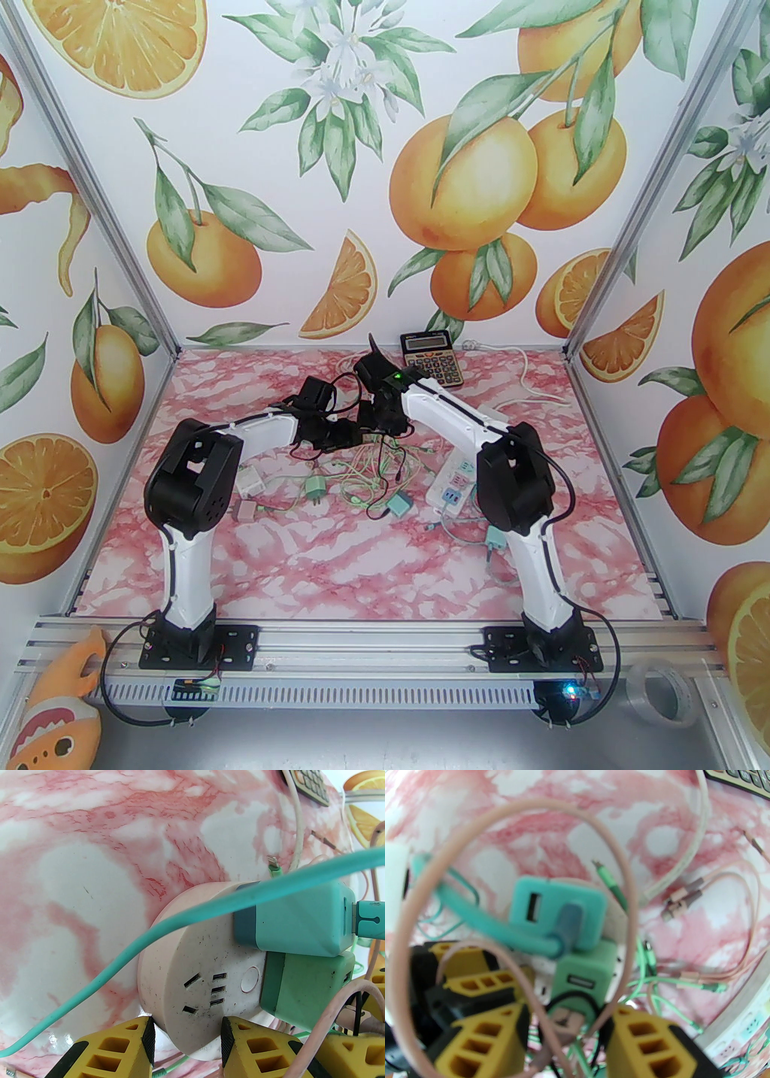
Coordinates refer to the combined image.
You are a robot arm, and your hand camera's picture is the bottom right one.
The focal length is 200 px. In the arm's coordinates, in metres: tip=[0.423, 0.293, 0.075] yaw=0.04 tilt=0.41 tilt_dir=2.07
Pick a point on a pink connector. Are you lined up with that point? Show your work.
Pink connector: at (565, 1019)
Going straight down, the gripper lands at: (570, 1015)
Offset right in the picture ≈ 0.001 m
Offset up in the picture ≈ 0.008 m
Picture right, in the arm's axes = (cos(yaw), sin(yaw)) = (cos(0.04), sin(0.04)) = (0.999, 0.040)
Picture up, in the arm's axes = (-sin(yaw), cos(yaw)) = (-0.040, 0.999)
Move = offset right · picture right + offset up · picture up = 0.001 · (0.999, 0.040) + 0.008 · (-0.040, 0.999) = (0.001, 0.008) m
Target = tip + move = (0.423, 0.293) + (0.001, 0.008) = (0.424, 0.301) m
Length of the move = √(0.001² + 0.008²) = 0.008 m
Lined up (within 0.02 m)? 0.008 < 0.02, so yes
